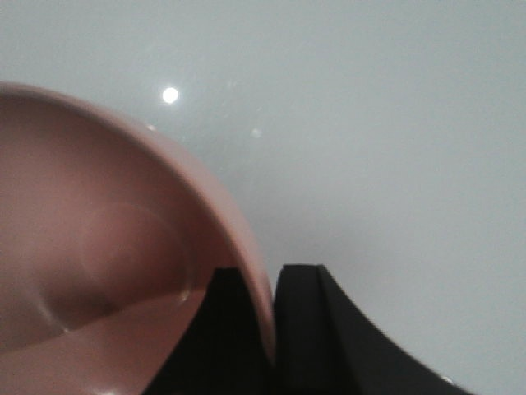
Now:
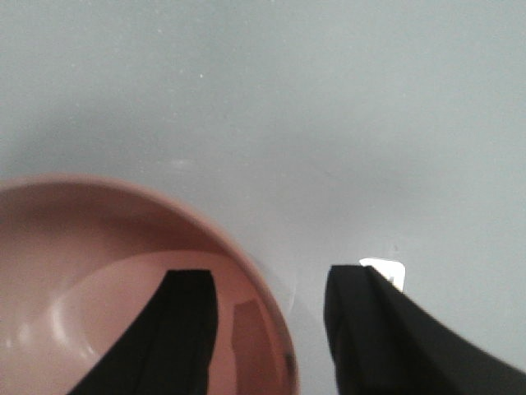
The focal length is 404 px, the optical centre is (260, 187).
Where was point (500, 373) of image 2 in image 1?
on the gripper
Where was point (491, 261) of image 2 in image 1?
[392, 294]
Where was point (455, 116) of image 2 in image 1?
[341, 197]
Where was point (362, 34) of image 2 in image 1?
[271, 157]
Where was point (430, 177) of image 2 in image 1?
[334, 240]
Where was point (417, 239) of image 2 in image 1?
hidden
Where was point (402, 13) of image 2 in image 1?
[293, 141]
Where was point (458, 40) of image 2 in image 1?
[331, 151]
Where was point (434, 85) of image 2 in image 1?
[322, 180]
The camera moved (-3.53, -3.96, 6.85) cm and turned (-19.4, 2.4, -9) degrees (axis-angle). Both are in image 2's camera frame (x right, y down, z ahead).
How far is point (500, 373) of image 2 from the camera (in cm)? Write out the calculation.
Same point in image 1: it moves with the camera, so can't triangulate
Depth ≈ 6.7 cm
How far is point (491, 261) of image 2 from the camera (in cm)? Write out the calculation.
Same point in image 1: (392, 294)
Lens distortion: small
Corrected for the turn = (392, 294) rotated by (19.4, -2.4, 9) degrees = (362, 172)
Shift in x = 362 − 491 = -129 px
Pixels from centre = 362 − 260 = 102 px
Depth = (focal length × move right − pixels from centre × move ahead) ÷ shift = (404 × (-3.53) − 102 × 6.85) ÷ (-129) = (-1426.12 − 698.7) ÷ (-129) = -2124.82 ÷ (-129) = 16.5 cm
